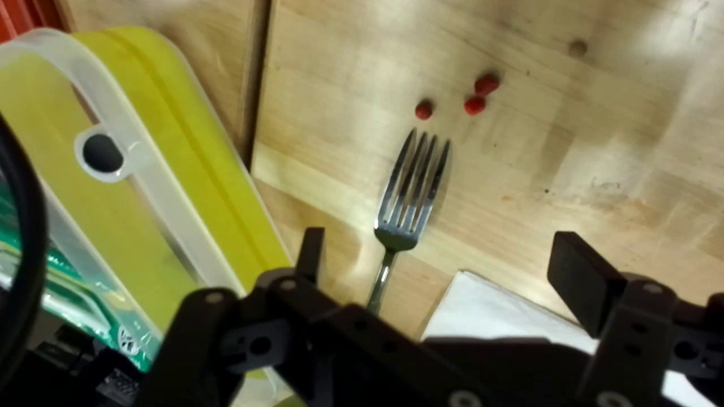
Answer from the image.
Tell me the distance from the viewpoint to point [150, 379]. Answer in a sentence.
Along the camera's viewing axis, point [150, 379] is 8.1 centimeters out.

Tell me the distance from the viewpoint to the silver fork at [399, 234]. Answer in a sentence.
Along the camera's viewing axis, the silver fork at [399, 234] is 23.0 centimeters out.

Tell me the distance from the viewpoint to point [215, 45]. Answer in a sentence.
Along the camera's viewing axis, point [215, 45] is 21.7 centimeters out.

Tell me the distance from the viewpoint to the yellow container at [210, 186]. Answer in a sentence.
Along the camera's viewing axis, the yellow container at [210, 186] is 21.4 centimeters out.

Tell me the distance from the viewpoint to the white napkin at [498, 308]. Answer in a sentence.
Along the camera's viewing axis, the white napkin at [498, 308] is 24.3 centimeters out.

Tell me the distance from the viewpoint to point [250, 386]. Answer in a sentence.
Along the camera's viewing axis, point [250, 386] is 33.4 centimeters out.

